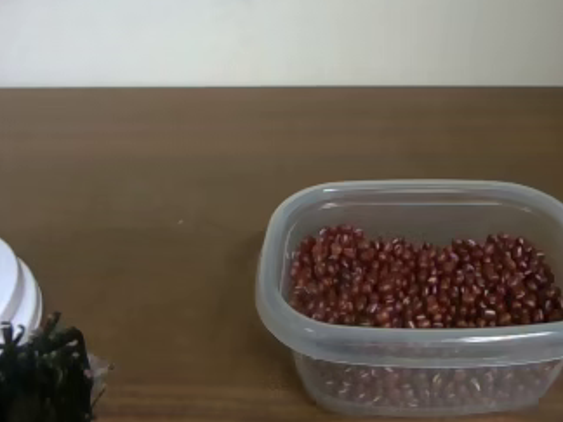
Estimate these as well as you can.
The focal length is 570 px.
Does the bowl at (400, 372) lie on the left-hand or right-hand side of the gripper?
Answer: Right.
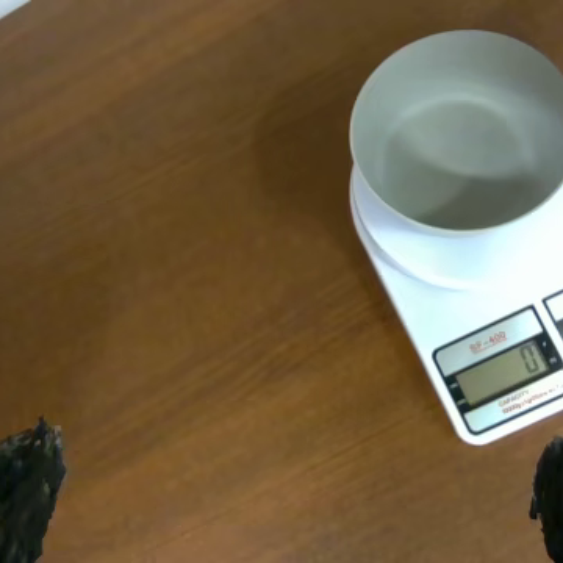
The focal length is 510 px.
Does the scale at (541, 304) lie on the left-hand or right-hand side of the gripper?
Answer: Right.
